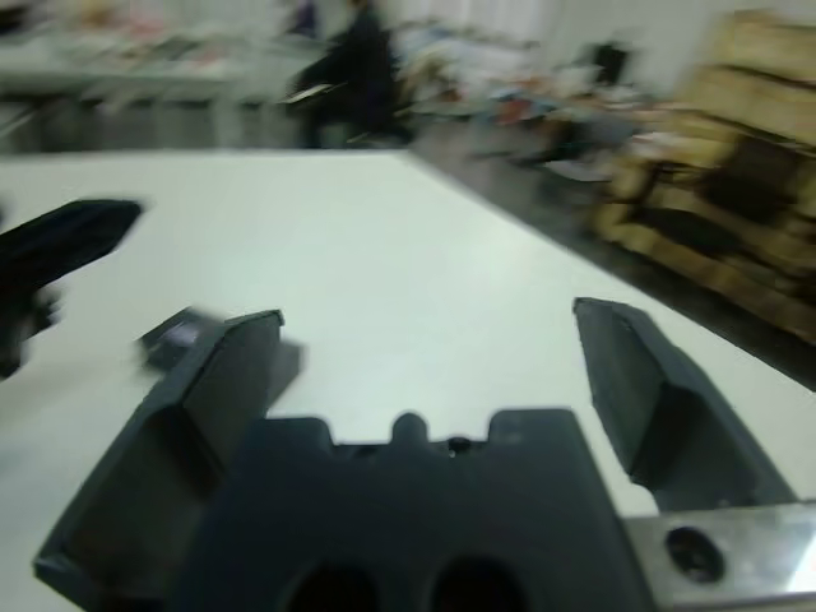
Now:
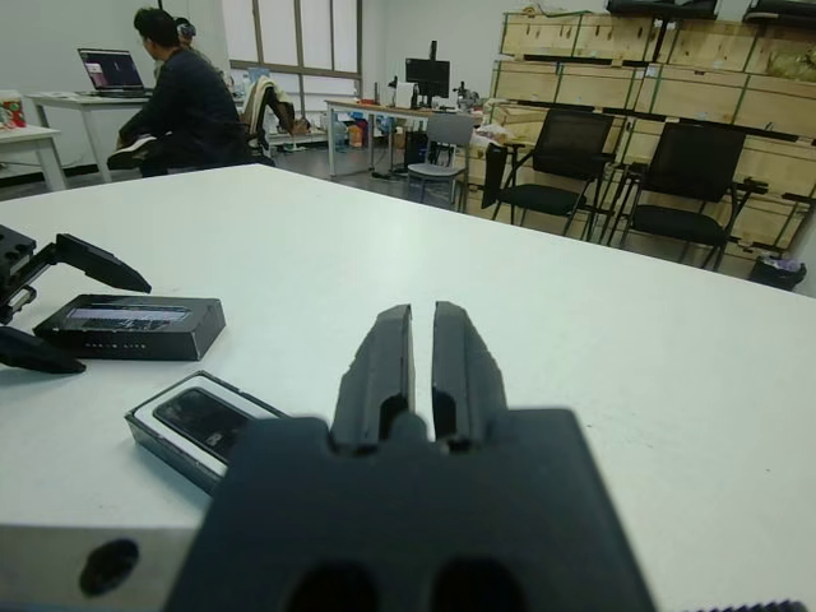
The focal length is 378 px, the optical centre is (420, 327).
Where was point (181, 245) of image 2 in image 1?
[297, 248]
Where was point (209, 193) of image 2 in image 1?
[340, 185]
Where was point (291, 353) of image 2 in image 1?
[355, 423]
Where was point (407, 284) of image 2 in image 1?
[497, 357]
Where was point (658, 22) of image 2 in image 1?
out of view
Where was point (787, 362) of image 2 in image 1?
out of view
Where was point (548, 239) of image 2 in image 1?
[682, 328]
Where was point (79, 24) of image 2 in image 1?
out of view
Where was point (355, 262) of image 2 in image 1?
[451, 310]
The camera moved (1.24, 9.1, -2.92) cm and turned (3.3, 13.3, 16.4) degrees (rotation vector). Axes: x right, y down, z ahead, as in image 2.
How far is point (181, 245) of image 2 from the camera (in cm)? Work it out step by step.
Same point in image 1: (297, 248)
Lens distortion: small
Corrected for the turn = (297, 248) rotated by (-3.3, -13.3, -16.4) degrees = (176, 318)
Parallax in y = 318 - 245 = 73 px
Pixels from centre = 318 - 327 = -9 px
Depth = (focal length * move down - pixels from centre * move ahead) / parallax = (378 * 9.1 - (-9) * (-2.92)) / 73 = (3439.8 - 26.28) / 73 = 3413.52 / 73 = 46.8 cm
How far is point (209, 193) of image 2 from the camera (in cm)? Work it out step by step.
Same point in image 1: (340, 185)
Lens distortion: small
Corrected for the turn = (340, 185) rotated by (-3.3, -13.3, -16.4) degrees = (207, 241)
Parallax in y = 241 - 193 = 48 px
Pixels from centre = 241 - 327 = -86 px
Depth = (focal length * move down - pixels from centre * move ahead) / parallax = (378 * 9.1 - (-86) * (-2.92)) / 48 = (3439.8 - 251.12) / 48 = 3188.68 / 48 = 66.4 cm
